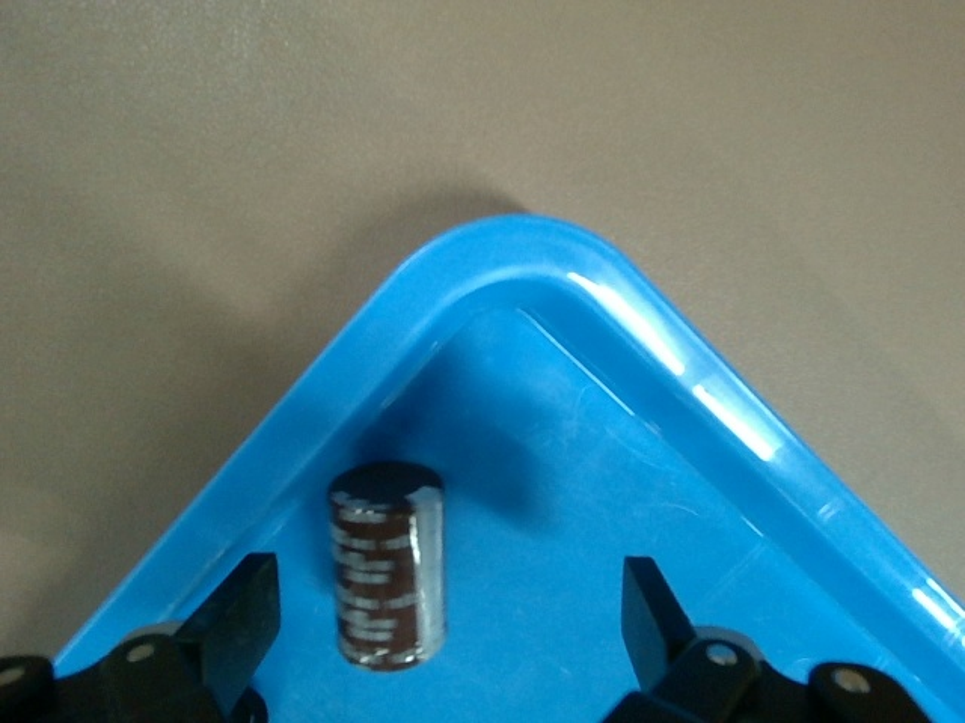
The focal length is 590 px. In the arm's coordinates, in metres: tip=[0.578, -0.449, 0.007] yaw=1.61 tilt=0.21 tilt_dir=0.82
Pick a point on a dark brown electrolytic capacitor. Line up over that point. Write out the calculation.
Dark brown electrolytic capacitor: at (388, 565)
Spot straight below the gripper: (447, 568)
Offset right in the picture: about -0.015 m
Offset up in the picture: about 0.023 m
Picture right, in the arm's axes = (cos(yaw), sin(yaw)) = (cos(1.61), sin(1.61)) = (-0.039, 0.999)
Picture up, in the arm's axes = (-sin(yaw), cos(yaw)) = (-0.999, -0.039)
Move = offset right * picture right + offset up * picture up = -0.015 * (-0.039, 0.999) + 0.023 * (-0.999, -0.039) = (-0.022, -0.016) m
New position = tip + move = (0.578, -0.449) + (-0.022, -0.016) = (0.556, -0.465) m
Length of the move = sqrt((-0.022)^2 + (-0.016)^2) = 0.027 m
Lined up before the move (within 0.02 m)? 0.027 >= 0.02, so no
